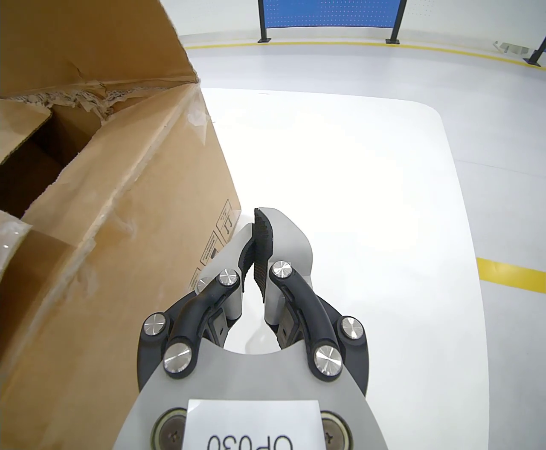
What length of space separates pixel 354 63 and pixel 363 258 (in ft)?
7.497

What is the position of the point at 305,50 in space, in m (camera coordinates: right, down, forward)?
(0.512, -1.814, 2.039)

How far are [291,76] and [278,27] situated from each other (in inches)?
39.21

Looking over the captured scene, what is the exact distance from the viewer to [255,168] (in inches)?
13.28

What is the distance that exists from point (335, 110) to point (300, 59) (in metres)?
2.117

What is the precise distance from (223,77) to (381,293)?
2.360 meters

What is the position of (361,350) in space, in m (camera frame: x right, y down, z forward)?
(0.034, 0.041, 0.063)

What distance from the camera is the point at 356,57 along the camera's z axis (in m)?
1.821

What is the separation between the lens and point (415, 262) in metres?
0.220

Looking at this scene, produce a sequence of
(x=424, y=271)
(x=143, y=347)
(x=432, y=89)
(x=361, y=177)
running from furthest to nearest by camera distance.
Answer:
(x=432, y=89)
(x=361, y=177)
(x=424, y=271)
(x=143, y=347)

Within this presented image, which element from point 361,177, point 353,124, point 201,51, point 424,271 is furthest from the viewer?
point 201,51

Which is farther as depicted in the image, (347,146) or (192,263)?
(347,146)

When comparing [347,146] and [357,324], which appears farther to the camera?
[347,146]

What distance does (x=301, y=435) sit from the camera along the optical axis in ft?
0.145

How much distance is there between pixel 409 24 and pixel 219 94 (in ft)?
8.809

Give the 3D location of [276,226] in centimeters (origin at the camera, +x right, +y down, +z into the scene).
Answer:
(0.9, 0.3, 10.1)

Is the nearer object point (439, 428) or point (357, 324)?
point (357, 324)

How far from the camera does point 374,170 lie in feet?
0.993

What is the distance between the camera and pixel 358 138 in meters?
0.346

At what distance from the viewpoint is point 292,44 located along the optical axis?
85.61 inches

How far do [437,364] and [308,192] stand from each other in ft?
0.762

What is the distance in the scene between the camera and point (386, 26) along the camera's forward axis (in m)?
1.855

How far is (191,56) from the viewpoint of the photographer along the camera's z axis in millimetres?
2404
